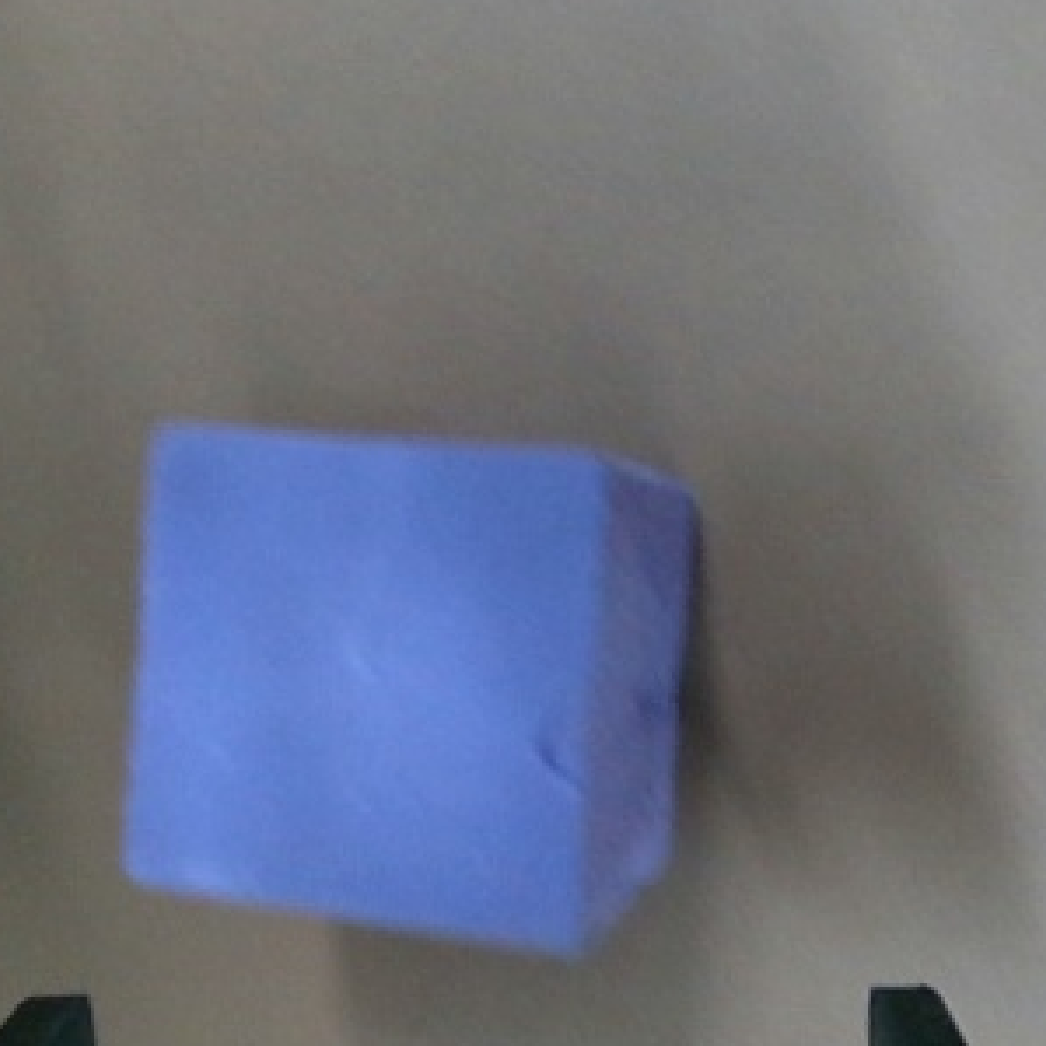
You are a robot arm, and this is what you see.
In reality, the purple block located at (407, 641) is seventy-six millimetres wide.
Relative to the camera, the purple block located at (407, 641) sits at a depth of one hundred fifty-eight millimetres.
